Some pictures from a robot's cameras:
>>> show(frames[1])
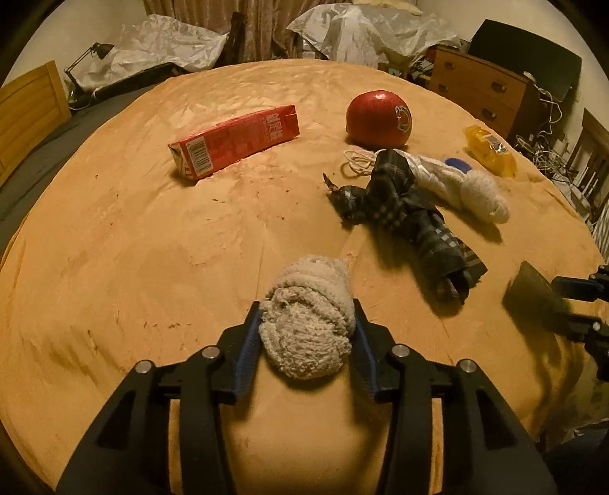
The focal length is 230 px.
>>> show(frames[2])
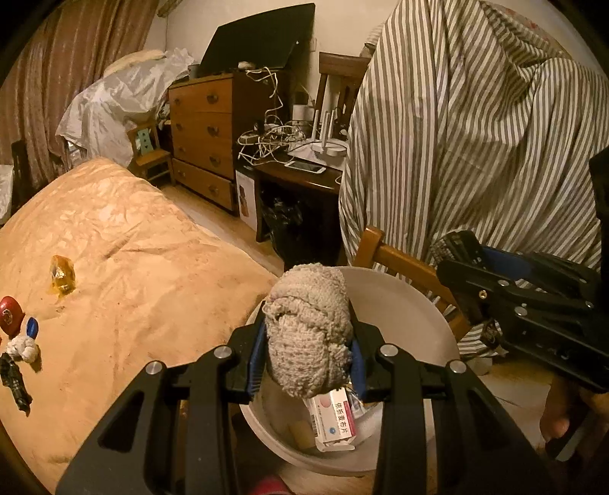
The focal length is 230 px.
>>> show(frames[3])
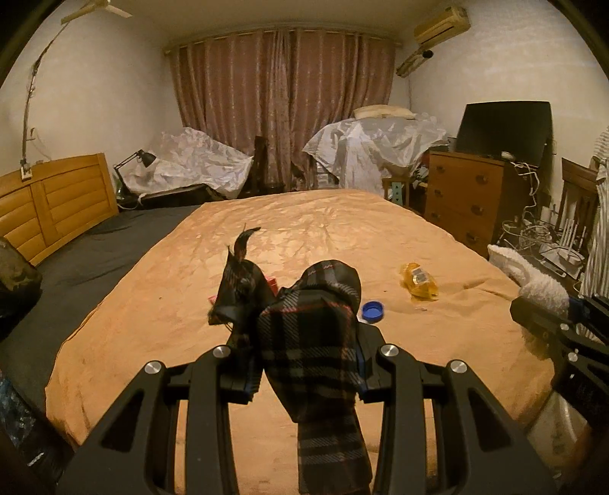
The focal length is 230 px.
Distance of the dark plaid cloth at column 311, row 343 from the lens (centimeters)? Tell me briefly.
8.1 cm from the camera.
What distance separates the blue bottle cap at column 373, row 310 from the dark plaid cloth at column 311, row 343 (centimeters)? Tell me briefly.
Somewhere around 34.1 cm.
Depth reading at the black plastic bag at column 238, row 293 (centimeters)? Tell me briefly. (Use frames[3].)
The depth is 8.4 cm.
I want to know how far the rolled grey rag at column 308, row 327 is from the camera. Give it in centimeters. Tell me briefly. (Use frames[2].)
The camera is 8.6 cm from the rolled grey rag at column 308, row 327.
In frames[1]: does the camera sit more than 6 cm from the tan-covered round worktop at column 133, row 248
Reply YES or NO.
YES.
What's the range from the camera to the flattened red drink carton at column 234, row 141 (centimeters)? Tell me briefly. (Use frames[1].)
The depth is 19.4 cm.
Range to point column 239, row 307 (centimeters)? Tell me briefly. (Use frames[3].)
I'd say 8.5 cm.
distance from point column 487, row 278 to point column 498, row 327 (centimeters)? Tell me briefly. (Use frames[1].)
4.1 cm or so.
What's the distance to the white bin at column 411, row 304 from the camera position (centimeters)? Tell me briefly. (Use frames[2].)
I'd say 31.4 cm.
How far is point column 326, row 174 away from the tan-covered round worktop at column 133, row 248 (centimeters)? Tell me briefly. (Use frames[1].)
Estimated: 16.9 cm.
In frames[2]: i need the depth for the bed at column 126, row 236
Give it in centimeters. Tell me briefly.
About 36.7 cm from the camera.
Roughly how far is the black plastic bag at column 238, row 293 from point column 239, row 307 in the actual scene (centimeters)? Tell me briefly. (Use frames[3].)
~0.6 cm
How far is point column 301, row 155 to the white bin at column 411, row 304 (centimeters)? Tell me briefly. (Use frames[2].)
It's about 86.3 cm.
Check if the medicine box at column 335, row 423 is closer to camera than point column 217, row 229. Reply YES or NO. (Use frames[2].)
YES.
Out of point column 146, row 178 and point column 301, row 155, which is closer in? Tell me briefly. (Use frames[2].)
Pretty sure it's point column 301, row 155.
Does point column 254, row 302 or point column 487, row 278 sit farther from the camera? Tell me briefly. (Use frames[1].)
Probably point column 487, row 278.
